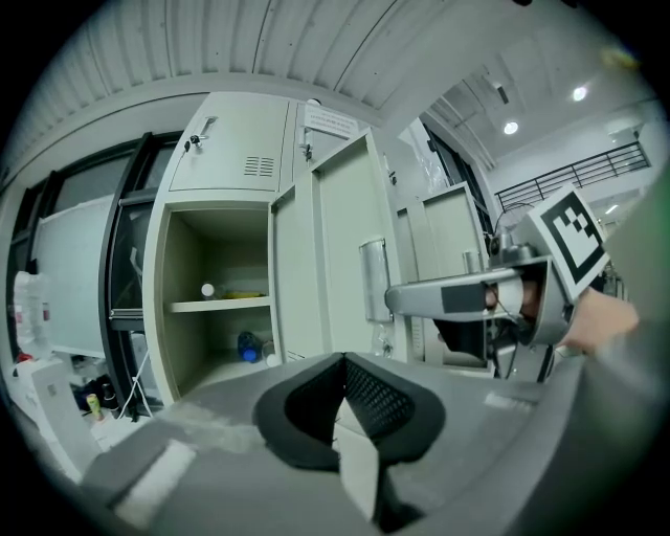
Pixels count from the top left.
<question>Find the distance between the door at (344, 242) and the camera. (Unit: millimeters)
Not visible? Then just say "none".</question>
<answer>Its depth is about 201 millimetres.</answer>
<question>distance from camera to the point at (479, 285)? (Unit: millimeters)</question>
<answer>Looks like 80 millimetres.</answer>
